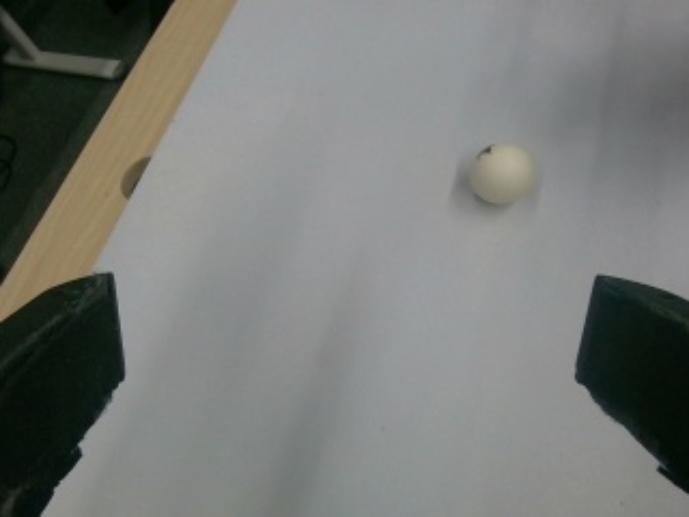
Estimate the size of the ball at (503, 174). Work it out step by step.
Physical span ≈ 4.3 cm
Opposite edges: (466, 174), (535, 174)
Span in the image = 535 − 466 = 69 px
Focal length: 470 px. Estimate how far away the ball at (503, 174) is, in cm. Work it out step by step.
Distance = focal length × physical span ÷ span in the image = 470 × 4.3 ÷ 69 = 29.3 cm
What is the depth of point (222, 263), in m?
0.353
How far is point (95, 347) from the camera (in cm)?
7.6
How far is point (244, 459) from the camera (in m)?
0.291
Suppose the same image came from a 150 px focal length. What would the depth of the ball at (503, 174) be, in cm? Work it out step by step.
Distance = focal length × physical span ÷ span in the image = 150 × 4.3 ÷ 69 = 9.3 cm
